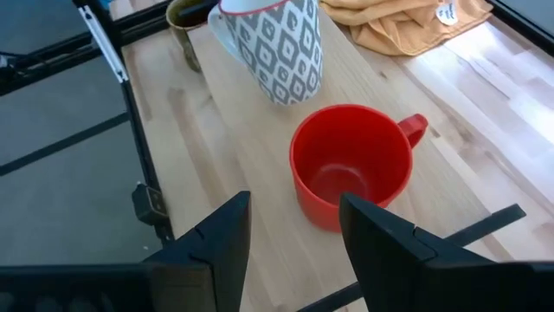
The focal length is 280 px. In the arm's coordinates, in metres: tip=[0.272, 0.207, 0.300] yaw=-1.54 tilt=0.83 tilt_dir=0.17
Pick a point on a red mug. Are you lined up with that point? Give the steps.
Red mug: pixel (351, 146)
Going straight down, the gripper lands at: (315, 257)
Error right in the picture ~ 0.039 m
Error up in the picture ~ 0.089 m
Picture right, in the arm's axes = (cos(yaw), sin(yaw)) = (cos(-1.54), sin(-1.54)) = (0.031, -1.000)
Picture up, in the arm's axes = (-sin(yaw), cos(yaw)) = (1.000, 0.031)
Move = error right * picture right + error up * picture up = 0.039 * (0.031, -1.000) + 0.089 * (1.000, 0.031) = (0.090, -0.036) m
New position = tip + move = (0.272, 0.207) + (0.090, -0.036) = (0.362, 0.171) m
Length of the move = sqrt(0.090**2 + (-0.036)**2) = 0.097 m
Lined up (within 0.02 m)? 0.097 >= 0.02, so no
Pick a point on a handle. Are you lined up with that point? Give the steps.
Handle: pixel (414, 125)
Going straight down, the gripper lands at: (315, 257)
Error right in the picture ~ 0.085 m
Error up in the picture ~ 0.087 m
Picture right, in the arm's axes = (cos(yaw), sin(yaw)) = (cos(-1.54), sin(-1.54)) = (0.031, -1.000)
Picture up, in the arm's axes = (-sin(yaw), cos(yaw)) = (1.000, 0.031)
Move = error right * picture right + error up * picture up = 0.085 * (0.031, -1.000) + 0.087 * (1.000, 0.031) = (0.090, -0.082) m
New position = tip + move = (0.272, 0.207) + (0.090, -0.082) = (0.362, 0.125) m
Length of the move = sqrt(0.090**2 + (-0.082)**2) = 0.122 m
Lined up (within 0.02 m)? 0.122 >= 0.02, so no
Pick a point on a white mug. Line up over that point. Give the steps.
White mug: pixel (266, 29)
Going straight down, the gripper lands at: (315, 257)
Error right in the picture ~ -0.028 m
Error up in the picture ~ 0.170 m
Picture right, in the arm's axes = (cos(yaw), sin(yaw)) = (cos(-1.54), sin(-1.54)) = (0.031, -1.000)
Picture up, in the arm's axes = (-sin(yaw), cos(yaw)) = (1.000, 0.031)
Move = error right * picture right + error up * picture up = -0.028 * (0.031, -1.000) + 0.170 * (1.000, 0.031) = (0.169, 0.033) m
New position = tip + move = (0.272, 0.207) + (0.169, 0.033) = (0.441, 0.240) m
Length of the move = sqrt(0.169**2 + 0.033**2) = 0.172 m
Lined up to begin with (within 0.02 m)? 0.172 >= 0.02, so no
